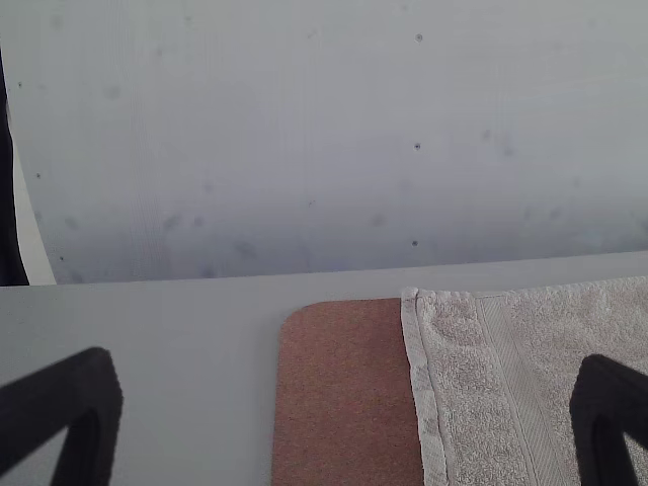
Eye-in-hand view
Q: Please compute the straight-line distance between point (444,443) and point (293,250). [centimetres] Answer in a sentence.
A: The distance is about 51.6 centimeters.
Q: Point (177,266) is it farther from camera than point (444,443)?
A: Yes.
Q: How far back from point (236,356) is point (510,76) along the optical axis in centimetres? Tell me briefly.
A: 27.1 centimeters behind.
